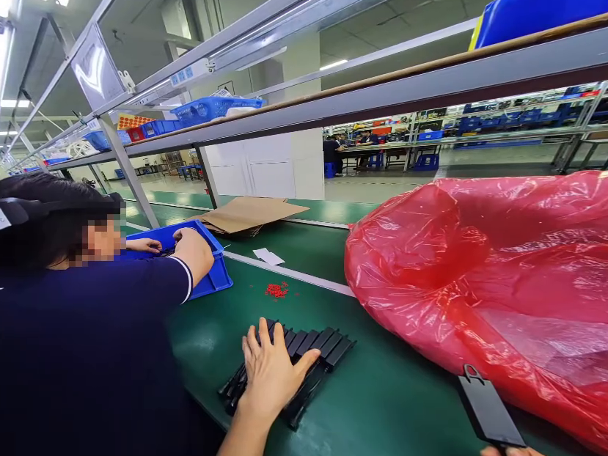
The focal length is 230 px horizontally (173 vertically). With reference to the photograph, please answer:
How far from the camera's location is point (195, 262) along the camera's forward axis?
0.433m

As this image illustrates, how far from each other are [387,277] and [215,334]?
0.400 metres

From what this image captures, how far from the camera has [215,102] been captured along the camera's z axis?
659mm

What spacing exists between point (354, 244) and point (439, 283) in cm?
19.8

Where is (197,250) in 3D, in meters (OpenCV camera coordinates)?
(-0.237, 0.067, 0.470)

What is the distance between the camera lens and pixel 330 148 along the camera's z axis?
16.993 ft

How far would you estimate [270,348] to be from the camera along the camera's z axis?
40.0 centimetres

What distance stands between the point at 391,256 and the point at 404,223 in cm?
11.7

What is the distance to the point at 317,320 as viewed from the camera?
1.733 feet

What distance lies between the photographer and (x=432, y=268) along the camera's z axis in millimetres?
466

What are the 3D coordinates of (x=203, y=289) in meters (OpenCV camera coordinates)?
(-0.273, 0.225, 0.583)

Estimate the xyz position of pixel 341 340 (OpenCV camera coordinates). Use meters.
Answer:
(0.063, 0.278, 0.466)

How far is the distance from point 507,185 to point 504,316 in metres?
0.412

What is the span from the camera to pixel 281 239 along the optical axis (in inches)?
41.27

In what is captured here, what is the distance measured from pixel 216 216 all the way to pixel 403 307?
0.931 meters

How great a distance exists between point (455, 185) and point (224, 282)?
712 mm

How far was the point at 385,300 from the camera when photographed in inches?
18.83

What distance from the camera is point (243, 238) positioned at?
1.008 metres
